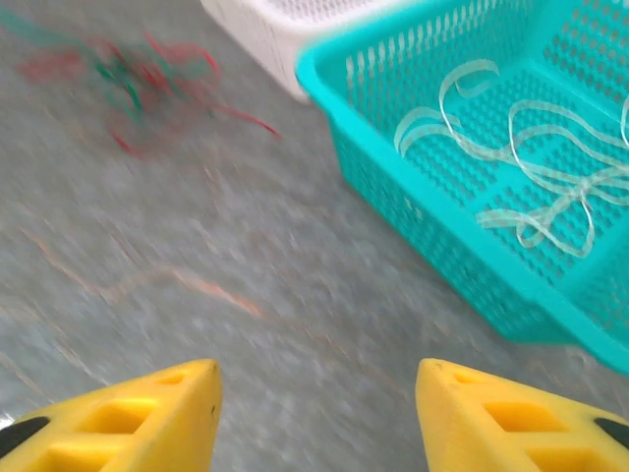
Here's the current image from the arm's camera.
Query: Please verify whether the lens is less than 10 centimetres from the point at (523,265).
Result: no
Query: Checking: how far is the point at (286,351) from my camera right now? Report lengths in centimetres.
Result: 25.3
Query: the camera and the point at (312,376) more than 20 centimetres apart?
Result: yes
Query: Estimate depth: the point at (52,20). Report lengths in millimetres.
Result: 412
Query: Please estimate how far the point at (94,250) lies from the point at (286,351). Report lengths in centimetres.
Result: 15.9
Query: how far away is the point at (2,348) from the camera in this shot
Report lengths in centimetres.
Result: 24.1
